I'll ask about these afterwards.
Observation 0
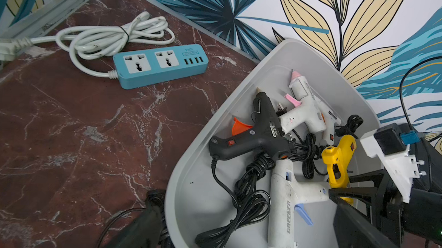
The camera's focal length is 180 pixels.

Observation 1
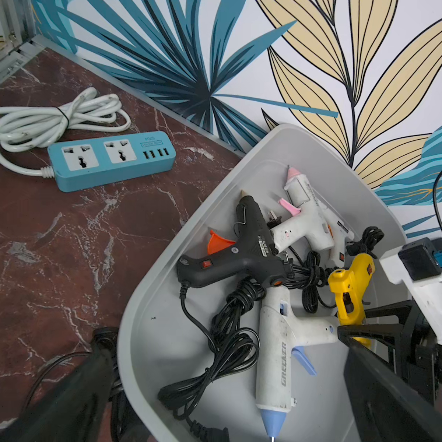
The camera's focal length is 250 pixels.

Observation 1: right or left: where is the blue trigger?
Right
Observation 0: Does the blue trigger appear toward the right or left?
Right
